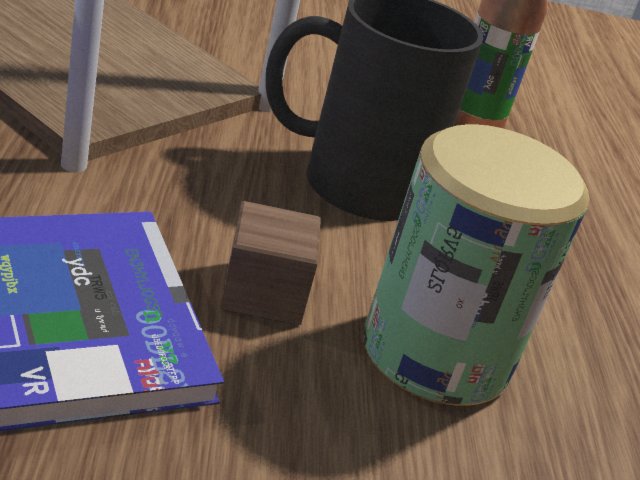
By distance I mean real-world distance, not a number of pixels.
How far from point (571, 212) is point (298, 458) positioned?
15.0 cm

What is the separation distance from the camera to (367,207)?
57.0 cm

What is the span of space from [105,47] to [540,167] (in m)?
0.335

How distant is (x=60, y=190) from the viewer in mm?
531

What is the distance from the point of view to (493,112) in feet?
2.221

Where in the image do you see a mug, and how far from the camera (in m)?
(378,97), 0.534 m

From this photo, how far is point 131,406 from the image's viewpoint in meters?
0.413

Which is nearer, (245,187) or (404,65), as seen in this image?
(404,65)

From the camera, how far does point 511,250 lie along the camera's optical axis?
1.332 ft

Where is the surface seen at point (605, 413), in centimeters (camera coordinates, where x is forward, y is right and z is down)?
(48.0, 13.6, 8.3)

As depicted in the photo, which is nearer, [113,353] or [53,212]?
[113,353]

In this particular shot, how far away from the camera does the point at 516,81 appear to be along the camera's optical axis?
66.9 cm

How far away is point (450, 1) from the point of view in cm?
89.6

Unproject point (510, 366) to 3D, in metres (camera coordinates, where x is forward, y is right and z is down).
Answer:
(0.456, 0.086, 0.057)

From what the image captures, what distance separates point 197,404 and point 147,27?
0.347 metres

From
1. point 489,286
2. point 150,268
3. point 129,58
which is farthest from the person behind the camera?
point 129,58

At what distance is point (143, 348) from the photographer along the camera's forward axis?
1.404 feet

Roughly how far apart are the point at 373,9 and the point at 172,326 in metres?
0.233
